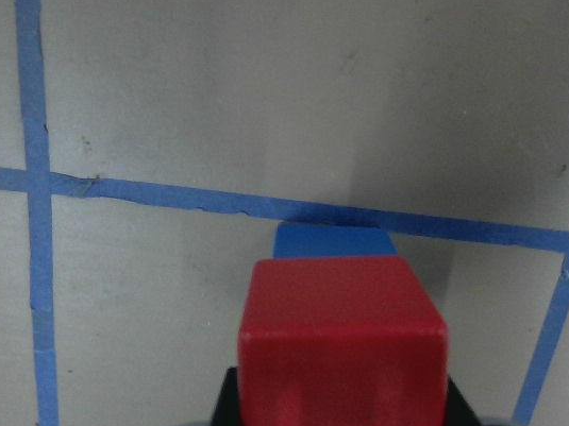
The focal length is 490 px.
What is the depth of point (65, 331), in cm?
23.3
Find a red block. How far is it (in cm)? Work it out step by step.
Location: (344, 334)
Endpoints: (239, 362), (446, 362)
Apparent size = 446 - 239 = 207 px
Actual size ≈ 5.1 cm
Distance = focal length × actual size / apparent size = 490 × 5.1 / 207 = 12.1 cm
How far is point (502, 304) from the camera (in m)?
0.229
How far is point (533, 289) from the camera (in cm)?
22.6
